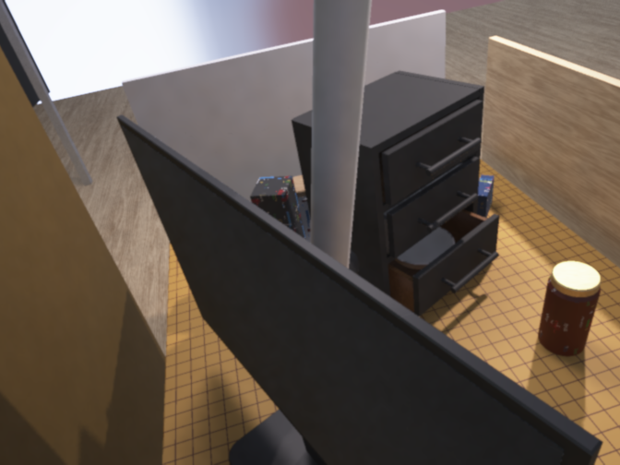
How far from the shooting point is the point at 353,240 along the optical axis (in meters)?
0.800

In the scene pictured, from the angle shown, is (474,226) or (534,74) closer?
(474,226)

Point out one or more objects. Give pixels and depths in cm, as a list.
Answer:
- box (484, 195): 96.1 cm
- jar (568, 308): 63.9 cm

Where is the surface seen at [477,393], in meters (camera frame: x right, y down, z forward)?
(0.076, 0.073, 0.207)

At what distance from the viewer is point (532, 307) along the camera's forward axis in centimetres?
78.6

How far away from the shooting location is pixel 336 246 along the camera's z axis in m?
0.595

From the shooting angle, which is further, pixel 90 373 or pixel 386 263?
pixel 90 373

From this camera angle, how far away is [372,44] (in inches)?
48.05

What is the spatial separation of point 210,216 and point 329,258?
0.184 m

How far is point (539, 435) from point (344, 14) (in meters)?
0.368

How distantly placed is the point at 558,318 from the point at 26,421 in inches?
30.16

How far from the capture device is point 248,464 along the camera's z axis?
637 millimetres

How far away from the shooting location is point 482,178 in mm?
1013

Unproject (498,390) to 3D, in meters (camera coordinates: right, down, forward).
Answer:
(0.080, 0.067, 0.193)

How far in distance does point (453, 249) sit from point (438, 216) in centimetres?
6.3

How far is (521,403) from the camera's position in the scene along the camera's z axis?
0.609ft

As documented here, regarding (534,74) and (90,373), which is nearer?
(90,373)

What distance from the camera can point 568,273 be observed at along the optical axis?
25.38 inches
